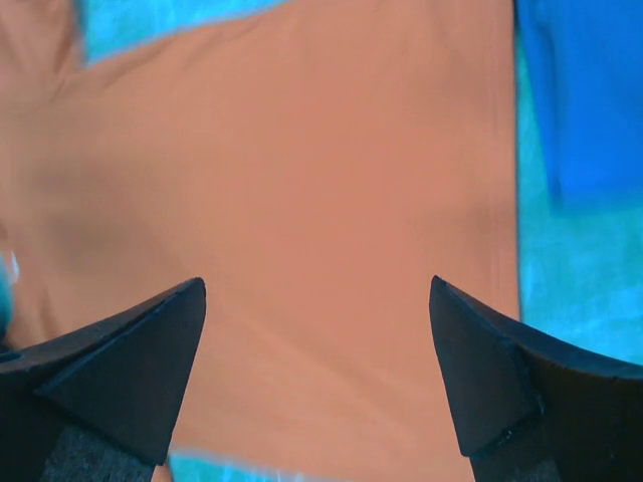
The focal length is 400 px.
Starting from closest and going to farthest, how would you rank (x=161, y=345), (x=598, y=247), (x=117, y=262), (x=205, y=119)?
(x=161, y=345), (x=598, y=247), (x=205, y=119), (x=117, y=262)

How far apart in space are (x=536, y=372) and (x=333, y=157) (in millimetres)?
278

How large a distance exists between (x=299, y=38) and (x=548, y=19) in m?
0.180

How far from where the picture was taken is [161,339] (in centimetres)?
11.0

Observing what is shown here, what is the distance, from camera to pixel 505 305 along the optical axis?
0.306 metres

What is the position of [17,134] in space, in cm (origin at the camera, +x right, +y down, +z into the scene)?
(-36.3, -12.2, 45.4)

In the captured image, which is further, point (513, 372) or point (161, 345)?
point (161, 345)

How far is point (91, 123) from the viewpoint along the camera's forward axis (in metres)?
0.413

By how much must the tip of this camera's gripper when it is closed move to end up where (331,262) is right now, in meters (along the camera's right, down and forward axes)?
(0.006, 0.002, 0.201)

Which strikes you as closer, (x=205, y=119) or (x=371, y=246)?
(x=371, y=246)

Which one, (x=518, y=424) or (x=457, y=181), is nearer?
(x=518, y=424)

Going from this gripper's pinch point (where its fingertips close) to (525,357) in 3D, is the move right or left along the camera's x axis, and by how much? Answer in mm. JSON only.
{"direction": "right", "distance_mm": 44}

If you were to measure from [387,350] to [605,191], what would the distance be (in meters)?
0.206

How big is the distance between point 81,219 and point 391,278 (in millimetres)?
357

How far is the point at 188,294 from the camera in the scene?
13.1 centimetres

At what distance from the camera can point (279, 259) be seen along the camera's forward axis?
367 mm

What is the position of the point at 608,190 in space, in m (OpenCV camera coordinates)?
(0.181, -0.032, 0.254)

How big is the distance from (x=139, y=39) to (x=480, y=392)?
419 millimetres

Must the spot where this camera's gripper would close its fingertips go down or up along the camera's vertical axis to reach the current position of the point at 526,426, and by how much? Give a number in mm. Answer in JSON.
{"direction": "down", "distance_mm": 17}

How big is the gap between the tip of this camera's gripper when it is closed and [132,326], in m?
0.069

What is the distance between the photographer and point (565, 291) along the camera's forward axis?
0.951 feet

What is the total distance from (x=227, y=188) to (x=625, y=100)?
0.309 m

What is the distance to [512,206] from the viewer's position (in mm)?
291

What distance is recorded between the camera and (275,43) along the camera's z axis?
0.328m

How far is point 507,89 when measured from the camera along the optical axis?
0.909ft

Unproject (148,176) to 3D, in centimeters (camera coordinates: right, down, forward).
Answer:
(-18.5, -6.4, 40.1)

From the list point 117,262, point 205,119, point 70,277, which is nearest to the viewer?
point 205,119
